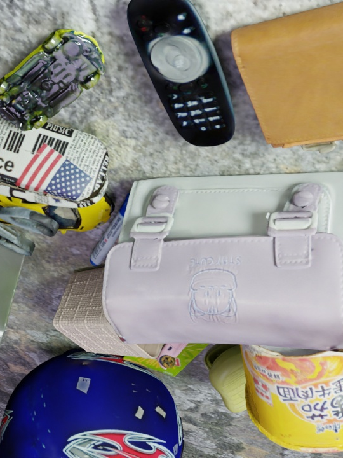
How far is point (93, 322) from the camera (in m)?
0.661
